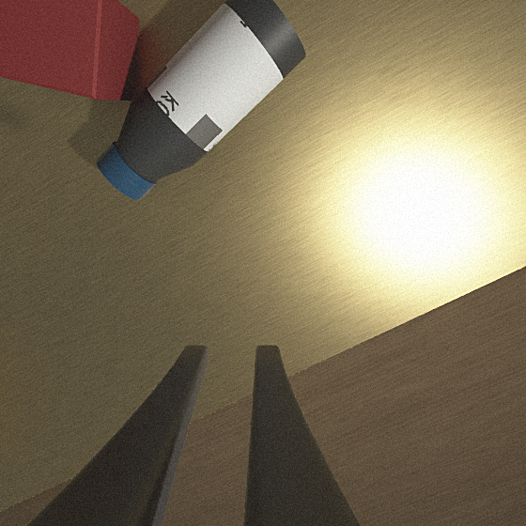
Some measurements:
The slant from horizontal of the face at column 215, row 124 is 44°.
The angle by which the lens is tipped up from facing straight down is 22°.
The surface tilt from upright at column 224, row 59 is 84°.
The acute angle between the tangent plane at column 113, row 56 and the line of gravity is 0°.
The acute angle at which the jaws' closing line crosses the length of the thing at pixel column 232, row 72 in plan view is 41°.
